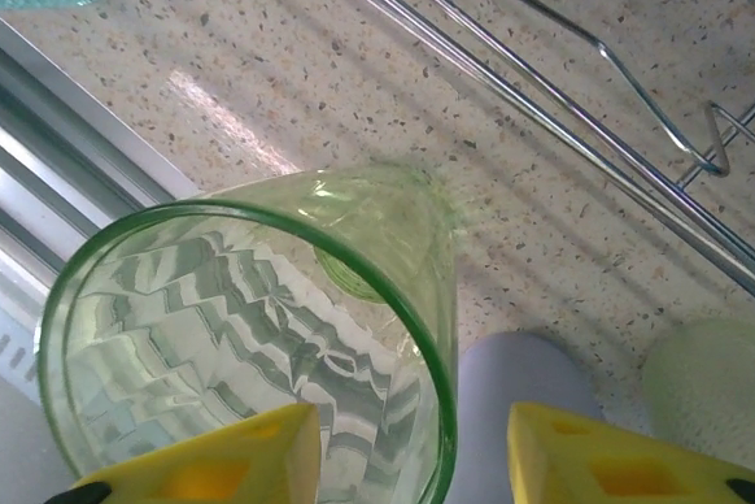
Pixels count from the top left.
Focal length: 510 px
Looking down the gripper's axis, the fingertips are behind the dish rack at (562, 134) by 13.3 centimetres.
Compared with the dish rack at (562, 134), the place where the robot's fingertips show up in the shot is lower.
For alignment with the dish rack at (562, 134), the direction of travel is right.
